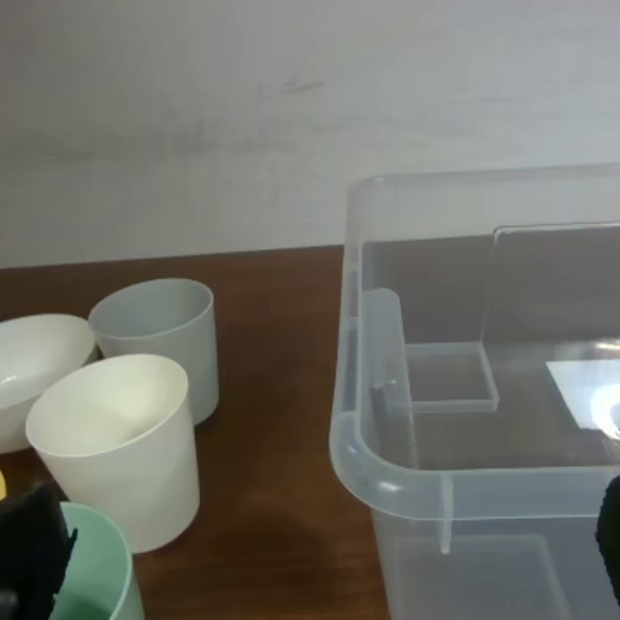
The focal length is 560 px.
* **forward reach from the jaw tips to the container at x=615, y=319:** 29 centimetres
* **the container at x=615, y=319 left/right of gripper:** right
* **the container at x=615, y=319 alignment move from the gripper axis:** right: 20 centimetres / down: 11 centimetres
